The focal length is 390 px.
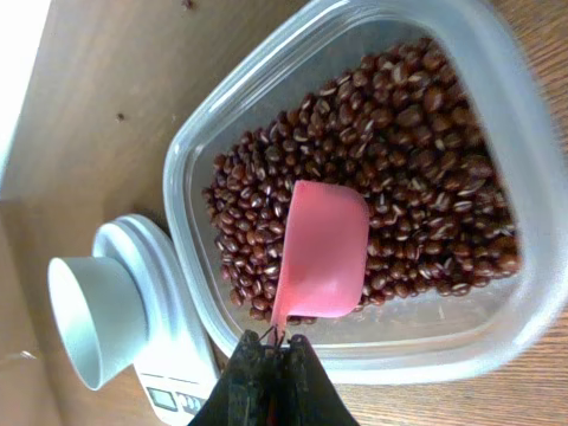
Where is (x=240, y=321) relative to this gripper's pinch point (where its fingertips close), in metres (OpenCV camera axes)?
(-0.020, 0.019, 0.094)

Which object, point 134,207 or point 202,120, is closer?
point 202,120

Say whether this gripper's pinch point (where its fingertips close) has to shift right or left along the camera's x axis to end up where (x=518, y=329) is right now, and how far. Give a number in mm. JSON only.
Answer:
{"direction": "right", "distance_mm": 56}

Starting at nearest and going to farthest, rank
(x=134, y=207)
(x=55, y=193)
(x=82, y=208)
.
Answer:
(x=134, y=207)
(x=82, y=208)
(x=55, y=193)

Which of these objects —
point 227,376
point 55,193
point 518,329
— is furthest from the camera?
point 55,193

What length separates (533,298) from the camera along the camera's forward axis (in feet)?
0.281

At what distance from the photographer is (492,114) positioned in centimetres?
8.4

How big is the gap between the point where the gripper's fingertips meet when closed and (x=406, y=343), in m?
0.048

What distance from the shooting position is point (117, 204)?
0.434 metres

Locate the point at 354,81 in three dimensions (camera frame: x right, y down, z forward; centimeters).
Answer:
(2.6, -4.8, 14.1)

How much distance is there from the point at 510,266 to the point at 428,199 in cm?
3.5

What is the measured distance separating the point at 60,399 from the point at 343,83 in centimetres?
106.1

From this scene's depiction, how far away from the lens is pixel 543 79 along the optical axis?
13.7cm

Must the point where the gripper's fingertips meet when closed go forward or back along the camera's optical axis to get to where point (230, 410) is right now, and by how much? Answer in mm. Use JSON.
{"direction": "back", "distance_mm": 36}

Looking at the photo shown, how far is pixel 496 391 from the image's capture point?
17.1 cm

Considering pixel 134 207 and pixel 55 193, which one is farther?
pixel 55 193

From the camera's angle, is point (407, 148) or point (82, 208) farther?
point (82, 208)

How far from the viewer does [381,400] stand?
0.715 ft

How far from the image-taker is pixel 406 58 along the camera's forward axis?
12.3cm

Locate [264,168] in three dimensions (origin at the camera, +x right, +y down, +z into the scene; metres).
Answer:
(-0.009, -0.020, 0.174)

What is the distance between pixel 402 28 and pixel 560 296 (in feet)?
0.281

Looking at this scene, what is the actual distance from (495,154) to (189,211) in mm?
146

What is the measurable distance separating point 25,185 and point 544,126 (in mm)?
872

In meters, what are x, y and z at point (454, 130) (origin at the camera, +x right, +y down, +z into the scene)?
(0.055, -0.026, 0.122)

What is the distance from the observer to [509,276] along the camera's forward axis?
0.406 ft

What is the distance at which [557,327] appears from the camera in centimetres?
14.9

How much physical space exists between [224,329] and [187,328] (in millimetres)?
152
